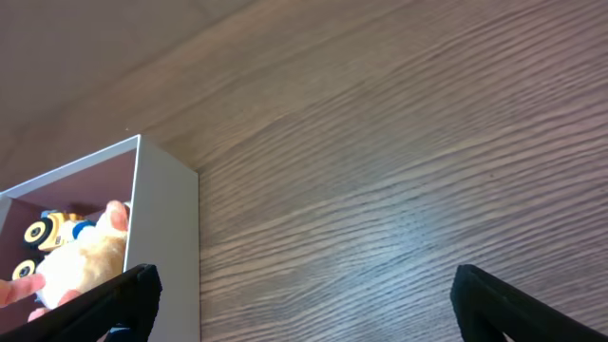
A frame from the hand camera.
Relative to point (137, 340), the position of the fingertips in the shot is higher.
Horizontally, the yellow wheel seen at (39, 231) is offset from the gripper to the left.
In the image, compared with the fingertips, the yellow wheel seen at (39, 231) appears higher.
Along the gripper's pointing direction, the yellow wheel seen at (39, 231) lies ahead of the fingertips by 7.9 in.
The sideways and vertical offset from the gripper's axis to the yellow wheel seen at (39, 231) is 11.3 in left and 5.0 in down.
